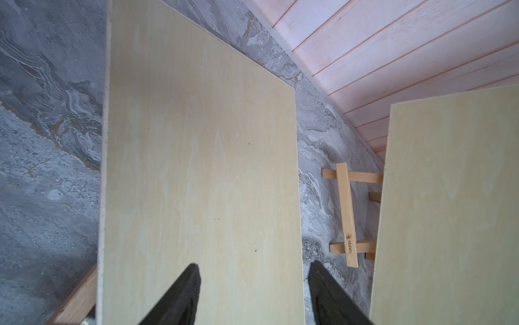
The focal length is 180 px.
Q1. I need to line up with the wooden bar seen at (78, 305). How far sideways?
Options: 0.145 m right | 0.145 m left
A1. 0.145 m left

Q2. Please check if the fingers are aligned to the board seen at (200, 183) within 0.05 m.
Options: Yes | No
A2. No

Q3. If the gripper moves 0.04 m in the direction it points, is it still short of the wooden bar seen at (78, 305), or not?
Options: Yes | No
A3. No

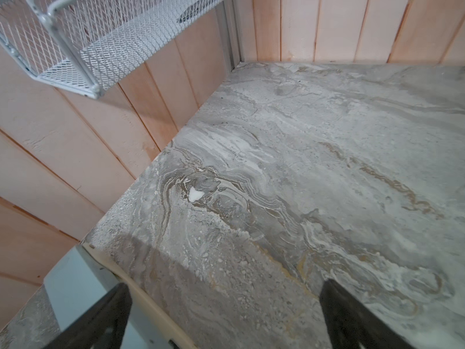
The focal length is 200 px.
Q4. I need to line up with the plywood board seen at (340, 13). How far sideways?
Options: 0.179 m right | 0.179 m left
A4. 0.179 m right

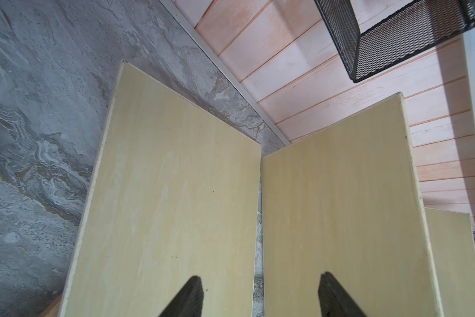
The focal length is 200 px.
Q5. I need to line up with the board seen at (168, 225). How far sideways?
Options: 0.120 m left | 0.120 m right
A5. 0.120 m left

